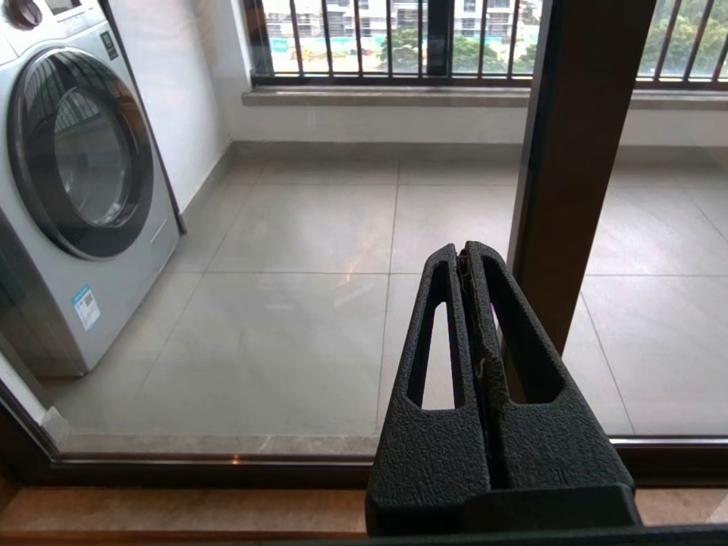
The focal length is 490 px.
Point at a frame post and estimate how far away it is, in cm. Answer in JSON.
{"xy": [580, 152], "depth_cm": 54.0}
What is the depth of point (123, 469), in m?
1.042
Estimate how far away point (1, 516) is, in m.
0.979
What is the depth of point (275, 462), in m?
1.022
